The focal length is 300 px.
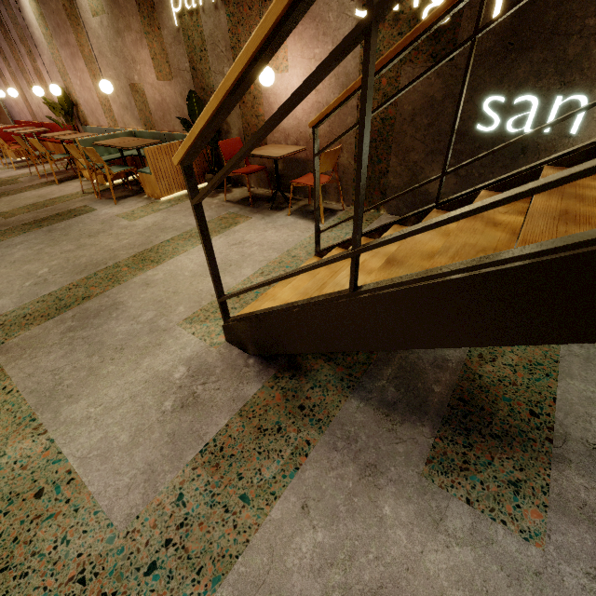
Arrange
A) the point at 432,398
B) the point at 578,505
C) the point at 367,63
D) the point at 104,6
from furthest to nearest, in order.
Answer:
the point at 104,6
the point at 432,398
the point at 578,505
the point at 367,63

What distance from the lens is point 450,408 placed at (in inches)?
68.2

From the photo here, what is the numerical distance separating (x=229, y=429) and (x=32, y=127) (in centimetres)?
1120

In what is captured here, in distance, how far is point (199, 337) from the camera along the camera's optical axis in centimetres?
232

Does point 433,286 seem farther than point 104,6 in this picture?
No

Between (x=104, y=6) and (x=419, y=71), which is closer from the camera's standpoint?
(x=419, y=71)

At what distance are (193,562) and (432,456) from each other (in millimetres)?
1196

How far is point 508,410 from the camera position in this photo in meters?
1.70

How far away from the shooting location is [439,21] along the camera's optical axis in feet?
5.10

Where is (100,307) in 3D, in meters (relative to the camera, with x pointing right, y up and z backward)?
(-1.79, -0.09, -2.70)

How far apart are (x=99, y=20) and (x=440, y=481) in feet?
27.4

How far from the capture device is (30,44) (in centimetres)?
729

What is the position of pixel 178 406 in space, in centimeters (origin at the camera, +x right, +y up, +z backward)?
(-74, -67, -184)

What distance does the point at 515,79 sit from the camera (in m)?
2.67

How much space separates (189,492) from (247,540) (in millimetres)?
366

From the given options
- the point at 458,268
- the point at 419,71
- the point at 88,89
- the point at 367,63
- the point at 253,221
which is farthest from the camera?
the point at 88,89

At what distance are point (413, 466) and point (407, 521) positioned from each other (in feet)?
0.81

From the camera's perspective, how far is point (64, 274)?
3.22m

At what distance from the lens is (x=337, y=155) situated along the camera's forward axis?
12.3 feet

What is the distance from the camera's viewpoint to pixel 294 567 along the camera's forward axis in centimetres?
121

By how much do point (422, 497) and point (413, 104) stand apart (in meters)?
3.60

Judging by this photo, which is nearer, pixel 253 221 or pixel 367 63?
pixel 367 63

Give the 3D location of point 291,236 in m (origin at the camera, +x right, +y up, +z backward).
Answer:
(-0.09, 0.76, -3.67)
